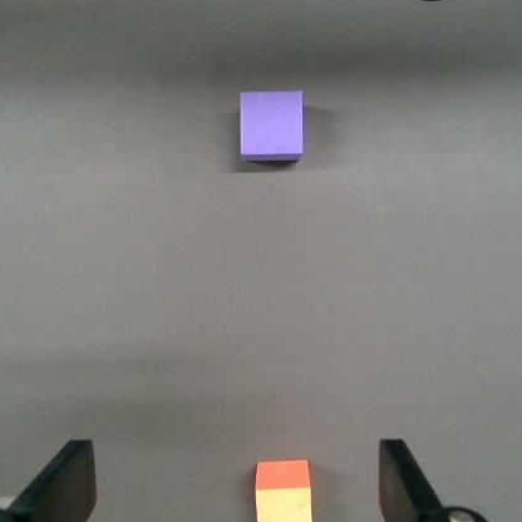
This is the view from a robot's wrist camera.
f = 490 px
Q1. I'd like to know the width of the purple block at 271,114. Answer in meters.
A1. around 0.059 m

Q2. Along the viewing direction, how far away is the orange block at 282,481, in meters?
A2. around 0.540 m

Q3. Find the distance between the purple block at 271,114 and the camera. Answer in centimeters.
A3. around 47.2 cm

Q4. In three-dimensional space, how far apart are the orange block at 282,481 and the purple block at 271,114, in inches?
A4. around 15.4 in

